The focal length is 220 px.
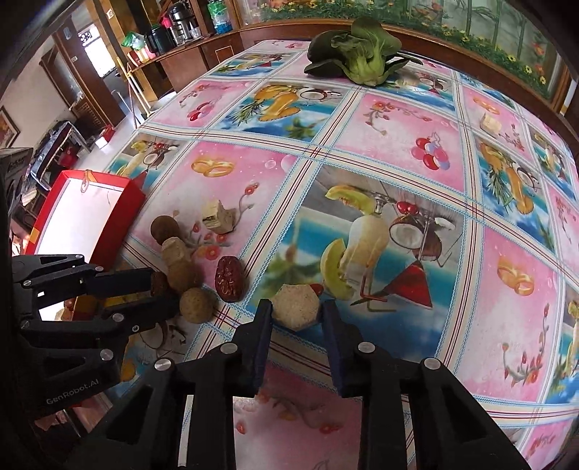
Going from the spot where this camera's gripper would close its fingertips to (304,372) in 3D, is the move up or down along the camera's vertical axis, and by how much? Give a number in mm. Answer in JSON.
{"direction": "down", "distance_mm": 35}

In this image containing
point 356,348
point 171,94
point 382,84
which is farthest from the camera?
point 171,94

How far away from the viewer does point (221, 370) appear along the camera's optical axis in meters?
0.065

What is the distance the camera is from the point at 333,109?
0.206m

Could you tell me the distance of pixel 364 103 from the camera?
0.208 m

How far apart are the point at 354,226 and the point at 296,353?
0.090 metres

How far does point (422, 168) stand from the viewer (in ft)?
0.528

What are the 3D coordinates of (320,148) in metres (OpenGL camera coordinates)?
(0.022, 0.088, -0.181)

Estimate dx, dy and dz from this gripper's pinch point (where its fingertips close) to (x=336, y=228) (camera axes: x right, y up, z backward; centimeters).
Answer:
(2.6, 5.0, -1.9)

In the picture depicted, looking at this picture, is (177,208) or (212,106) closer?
(177,208)

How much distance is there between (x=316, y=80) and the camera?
244 millimetres

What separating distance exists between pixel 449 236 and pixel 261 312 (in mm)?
138

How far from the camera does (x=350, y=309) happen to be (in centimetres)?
12.6

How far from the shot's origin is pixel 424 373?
0.188 feet

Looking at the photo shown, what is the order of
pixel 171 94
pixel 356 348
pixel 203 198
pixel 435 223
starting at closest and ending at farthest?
pixel 356 348
pixel 435 223
pixel 203 198
pixel 171 94

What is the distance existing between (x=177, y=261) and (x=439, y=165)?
0.228 meters

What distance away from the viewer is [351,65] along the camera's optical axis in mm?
207

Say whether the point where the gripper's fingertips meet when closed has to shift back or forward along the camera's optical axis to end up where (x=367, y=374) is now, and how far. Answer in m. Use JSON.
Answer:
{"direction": "back", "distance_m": 0.063}

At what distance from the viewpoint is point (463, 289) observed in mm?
118

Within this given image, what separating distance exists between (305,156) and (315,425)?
0.199m

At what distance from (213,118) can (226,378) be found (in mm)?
279

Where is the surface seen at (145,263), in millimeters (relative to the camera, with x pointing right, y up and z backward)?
(-127, -13, -158)

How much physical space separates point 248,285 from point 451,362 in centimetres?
14.3

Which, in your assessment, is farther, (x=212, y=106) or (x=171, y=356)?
(x=212, y=106)

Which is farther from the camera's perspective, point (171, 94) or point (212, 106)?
point (171, 94)

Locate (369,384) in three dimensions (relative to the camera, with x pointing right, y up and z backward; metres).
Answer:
(0.024, -0.044, -0.060)

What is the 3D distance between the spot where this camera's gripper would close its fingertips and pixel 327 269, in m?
0.032
